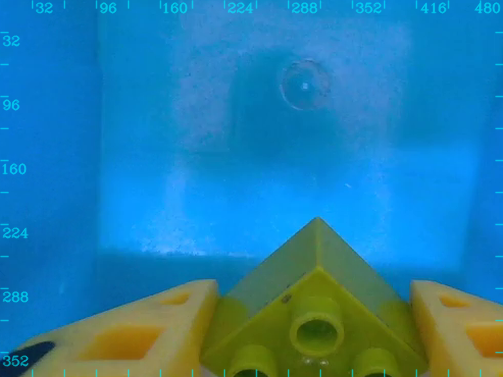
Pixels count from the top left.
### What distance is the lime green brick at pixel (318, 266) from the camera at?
roughly 0.073 m

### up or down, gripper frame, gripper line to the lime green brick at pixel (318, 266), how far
up: 0.021 m

